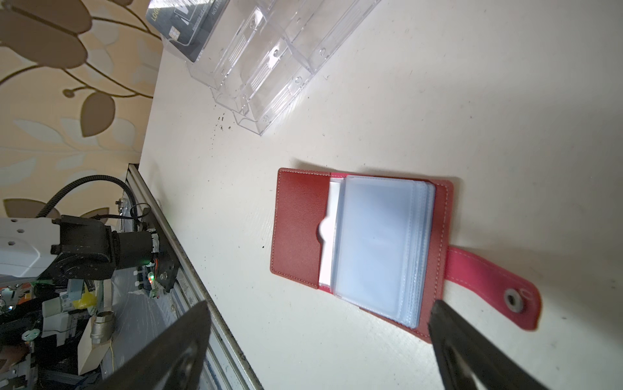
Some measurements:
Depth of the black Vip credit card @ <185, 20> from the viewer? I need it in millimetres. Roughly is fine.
227 mm
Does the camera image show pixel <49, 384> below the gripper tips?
yes
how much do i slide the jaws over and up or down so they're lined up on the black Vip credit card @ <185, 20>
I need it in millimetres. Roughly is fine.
140 mm to the left and 135 mm up
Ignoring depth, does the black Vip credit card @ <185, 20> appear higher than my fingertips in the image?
yes
